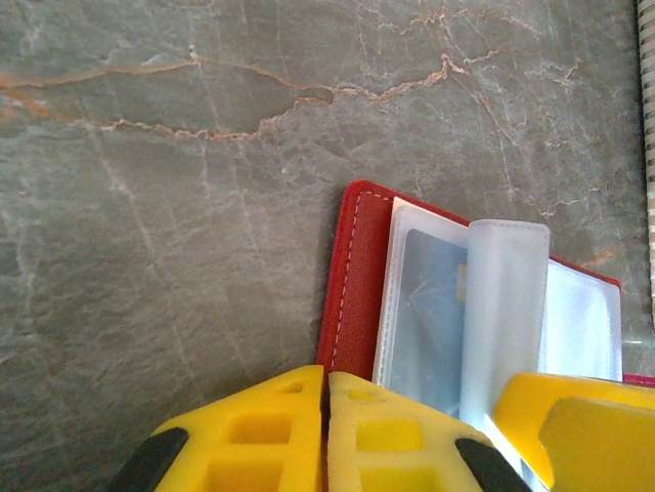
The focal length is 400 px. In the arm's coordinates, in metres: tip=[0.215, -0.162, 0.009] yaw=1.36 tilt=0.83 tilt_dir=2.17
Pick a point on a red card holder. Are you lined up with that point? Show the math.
Red card holder: pixel (354, 277)
Going straight down, the gripper lands at: (317, 392)
Offset right in the picture ≈ 0.007 m
Offset up in the picture ≈ 0.027 m
Picture right, in the arm's axes = (cos(yaw), sin(yaw)) = (cos(1.36), sin(1.36)) = (0.209, 0.978)
Picture up, in the arm's axes = (-sin(yaw), cos(yaw)) = (-0.978, 0.209)
Move = offset right × picture right + offset up × picture up = 0.007 × (0.209, 0.978) + 0.027 × (-0.978, 0.209) = (-0.025, 0.012) m
Target = tip + move = (0.215, -0.162) + (-0.025, 0.012) = (0.190, -0.150) m
Distance to move = √((-0.025)² + 0.012²) = 0.028 m
Lined up (within 0.02 m)? 0.028 ≥ 0.02, so no
